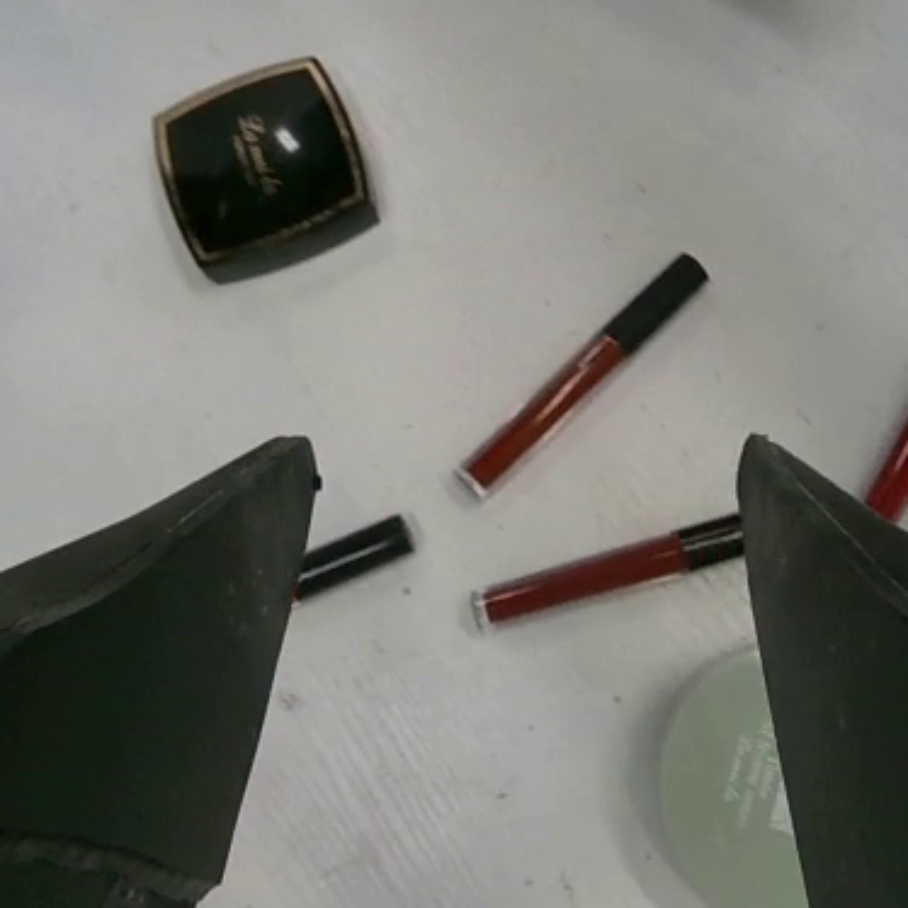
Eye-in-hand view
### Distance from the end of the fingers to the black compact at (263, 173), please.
About 208 millimeters.

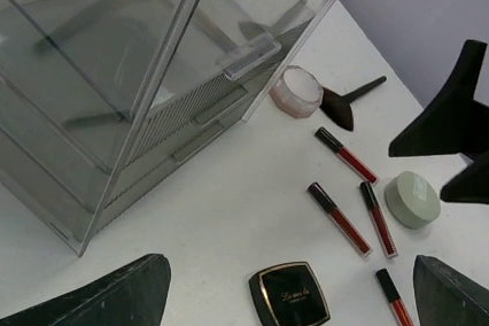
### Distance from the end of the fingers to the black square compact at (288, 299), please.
About 272 millimeters.

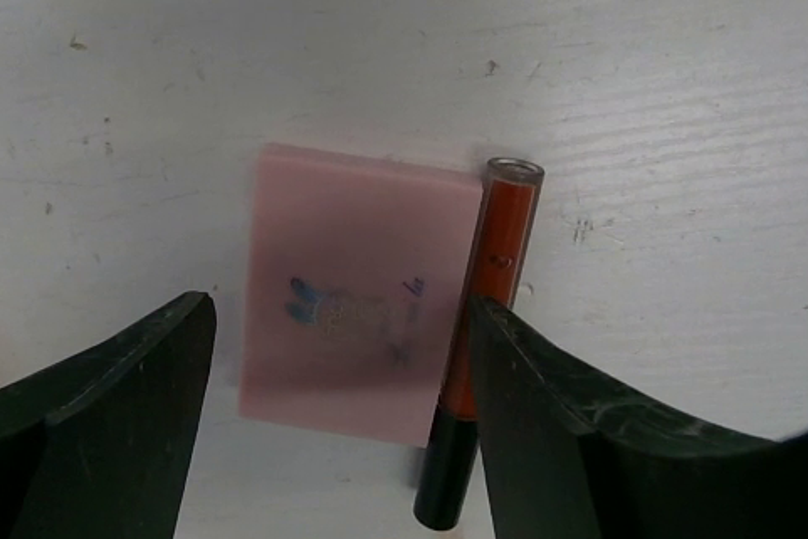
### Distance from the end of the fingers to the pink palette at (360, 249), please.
About 16 millimeters.

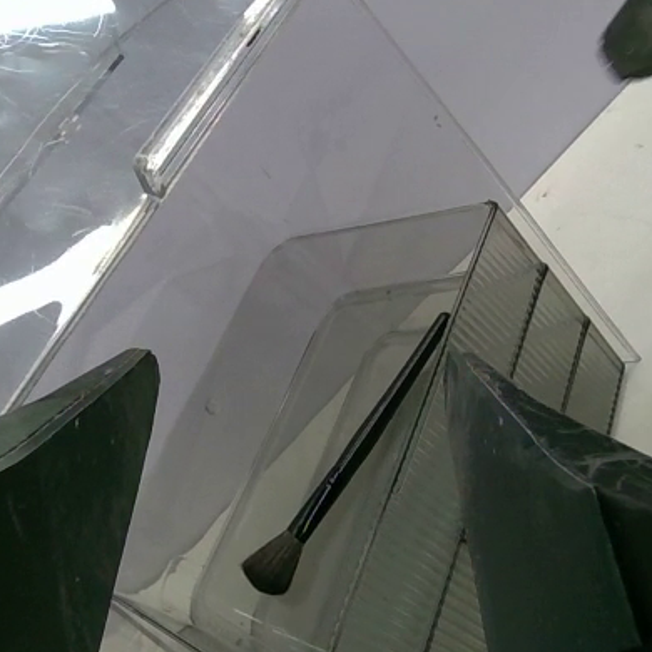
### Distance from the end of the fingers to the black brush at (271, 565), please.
About 222 millimeters.

